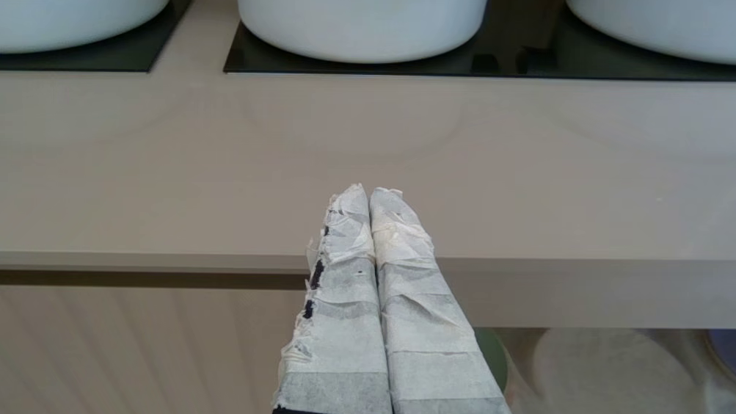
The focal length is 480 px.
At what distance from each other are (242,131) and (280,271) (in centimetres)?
15.5

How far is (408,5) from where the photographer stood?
1.572ft

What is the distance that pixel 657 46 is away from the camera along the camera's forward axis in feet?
1.871

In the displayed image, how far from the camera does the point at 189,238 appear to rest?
0.338m

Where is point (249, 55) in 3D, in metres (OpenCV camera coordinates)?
(-0.132, -0.166, 0.524)

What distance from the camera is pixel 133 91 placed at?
465mm

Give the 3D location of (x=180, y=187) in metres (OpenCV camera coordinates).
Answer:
(-0.152, -0.016, 0.374)

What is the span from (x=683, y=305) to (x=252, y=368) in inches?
13.94

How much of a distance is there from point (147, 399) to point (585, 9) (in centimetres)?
64.5

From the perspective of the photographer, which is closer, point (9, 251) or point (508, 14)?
point (9, 251)

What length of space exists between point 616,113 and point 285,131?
324 millimetres

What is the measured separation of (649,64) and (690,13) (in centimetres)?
5.7

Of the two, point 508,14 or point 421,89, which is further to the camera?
point 508,14

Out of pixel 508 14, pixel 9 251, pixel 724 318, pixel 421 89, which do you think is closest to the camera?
pixel 9 251

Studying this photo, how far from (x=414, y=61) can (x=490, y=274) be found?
0.282 meters

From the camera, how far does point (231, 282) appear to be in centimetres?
34.5

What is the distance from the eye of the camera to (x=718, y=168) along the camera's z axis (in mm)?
443

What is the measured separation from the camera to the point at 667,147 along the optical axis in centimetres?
46.0

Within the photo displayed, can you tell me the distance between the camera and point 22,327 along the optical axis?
352 millimetres

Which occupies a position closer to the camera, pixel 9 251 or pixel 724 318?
pixel 9 251

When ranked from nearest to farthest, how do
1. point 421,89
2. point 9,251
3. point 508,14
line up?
1. point 9,251
2. point 421,89
3. point 508,14

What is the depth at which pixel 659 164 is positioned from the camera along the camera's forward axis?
0.440 metres

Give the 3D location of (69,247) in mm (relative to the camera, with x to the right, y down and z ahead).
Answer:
(-215, 29, 323)
